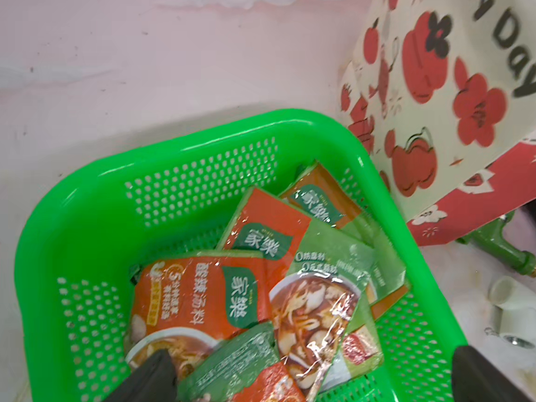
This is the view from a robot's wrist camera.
Distance from the claw tips to the packet near [200, 295] is estimated at 176 millimeters.
